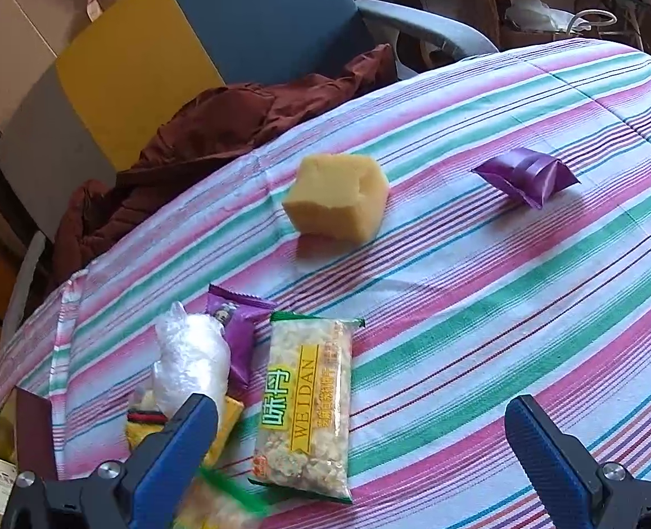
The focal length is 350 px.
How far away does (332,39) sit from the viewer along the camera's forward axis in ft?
2.36

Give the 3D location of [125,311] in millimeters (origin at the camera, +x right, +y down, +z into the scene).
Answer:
(-206, 43, 310)

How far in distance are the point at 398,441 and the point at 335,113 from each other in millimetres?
327

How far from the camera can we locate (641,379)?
4.54 inches

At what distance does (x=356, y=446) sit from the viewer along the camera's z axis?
0.16m

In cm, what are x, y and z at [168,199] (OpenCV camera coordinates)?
(-22.5, -9.5, 45.7)

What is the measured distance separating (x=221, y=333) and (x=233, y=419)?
0.169ft

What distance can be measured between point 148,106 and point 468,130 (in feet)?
2.59

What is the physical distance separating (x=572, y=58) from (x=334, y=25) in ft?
1.95

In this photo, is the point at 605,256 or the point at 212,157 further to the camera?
the point at 212,157

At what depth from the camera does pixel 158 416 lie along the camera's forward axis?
0.17m

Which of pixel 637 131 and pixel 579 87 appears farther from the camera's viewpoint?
pixel 579 87

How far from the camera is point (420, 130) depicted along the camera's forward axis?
0.29 m

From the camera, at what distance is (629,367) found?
4.82 inches

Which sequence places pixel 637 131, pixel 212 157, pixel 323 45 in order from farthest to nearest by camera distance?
pixel 323 45
pixel 212 157
pixel 637 131

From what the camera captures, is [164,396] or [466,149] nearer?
[164,396]

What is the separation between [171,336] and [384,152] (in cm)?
22.3

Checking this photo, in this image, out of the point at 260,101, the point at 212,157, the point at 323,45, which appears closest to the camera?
the point at 212,157

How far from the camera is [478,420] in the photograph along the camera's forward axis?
0.478 feet

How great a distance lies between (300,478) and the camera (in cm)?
14.7

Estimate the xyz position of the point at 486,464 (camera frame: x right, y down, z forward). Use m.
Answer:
(0.075, 0.094, 0.131)

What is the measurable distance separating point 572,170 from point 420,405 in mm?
204

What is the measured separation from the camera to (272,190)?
314mm
